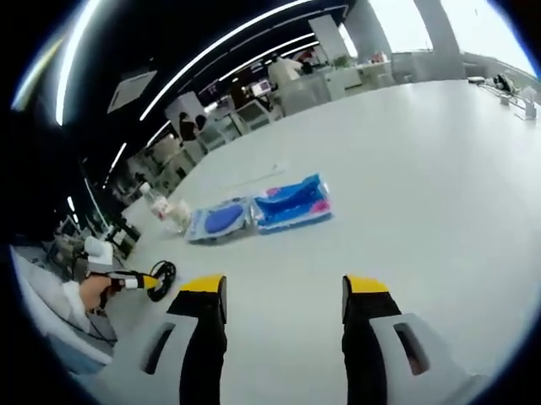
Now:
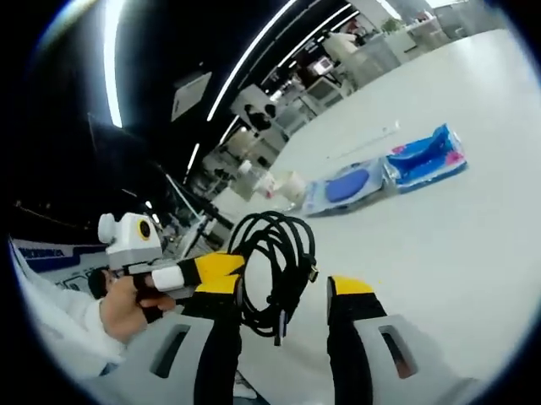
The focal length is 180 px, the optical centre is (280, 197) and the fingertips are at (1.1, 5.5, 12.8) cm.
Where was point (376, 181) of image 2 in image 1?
[243, 220]
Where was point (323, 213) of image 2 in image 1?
[198, 242]
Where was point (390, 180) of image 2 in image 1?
[252, 221]
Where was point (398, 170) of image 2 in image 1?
[263, 212]
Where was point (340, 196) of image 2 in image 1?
[214, 228]
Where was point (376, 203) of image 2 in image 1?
[240, 240]
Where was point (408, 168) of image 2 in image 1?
[274, 211]
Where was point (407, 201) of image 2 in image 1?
[264, 242]
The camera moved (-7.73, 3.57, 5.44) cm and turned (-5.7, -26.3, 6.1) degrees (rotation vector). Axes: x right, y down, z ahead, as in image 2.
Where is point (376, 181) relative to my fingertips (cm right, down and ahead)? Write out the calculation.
Match in image 1: (243, 220)
Lens distortion: too large to triangulate
Estimated depth ≈ 27.7 cm
Right of the camera ≈ 16.6 cm
Down from the camera ≈ -2.7 cm
Offset = (right, down, depth) − fingertips = (16.6, -2.7, 27.7) − (1.1, 5.5, 12.8) = (15.5, -8.2, 14.9) cm
If I closed now, would that point be between the fingertips? no
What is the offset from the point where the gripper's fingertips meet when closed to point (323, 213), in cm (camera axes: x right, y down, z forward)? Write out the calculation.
Match in image 1: (198, 242)
Lens distortion: too large to triangulate
Estimated depth ≈ 36.9 cm
Right of the camera ≈ 9.1 cm
Down from the camera ≈ 3.5 cm
Offset = (right, down, depth) − fingertips = (9.1, 3.5, 36.9) − (1.1, 5.5, 12.8) = (8.0, -2.0, 24.1) cm
If I closed now, would that point be between the fingertips? no
